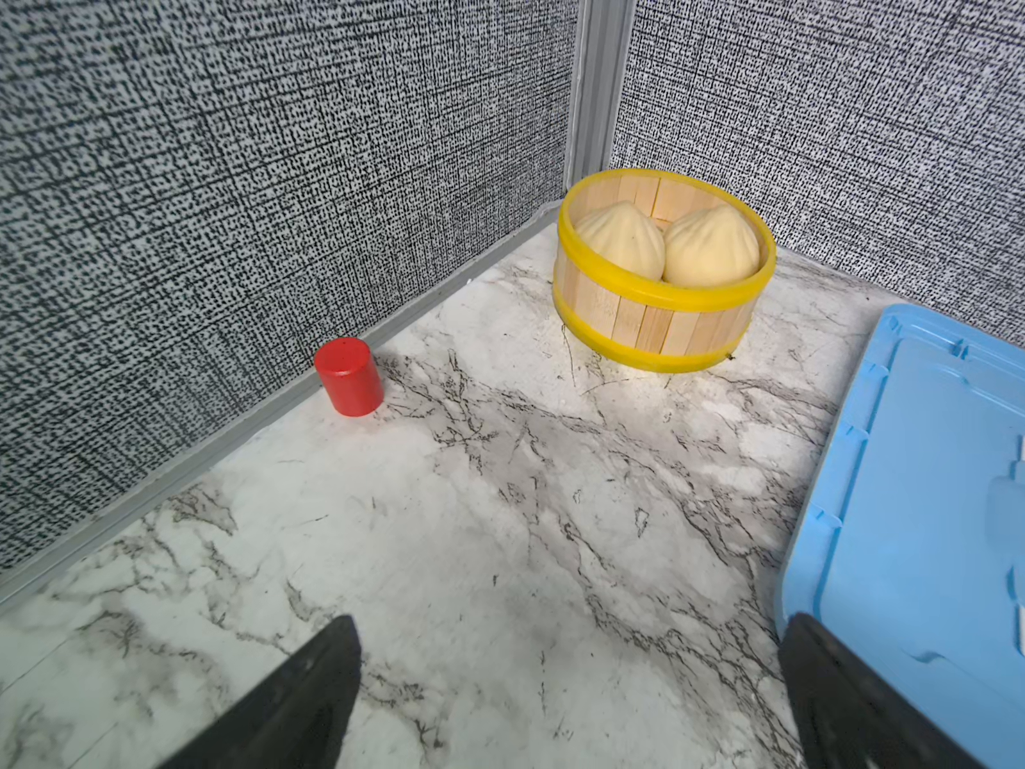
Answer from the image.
To pick up the red cup, how wide is it across, in meters? Round it. Just the number.
0.03
To pick up the yellow steamer basket, how wide is it across, in meters? Round it. Just the number.
0.14
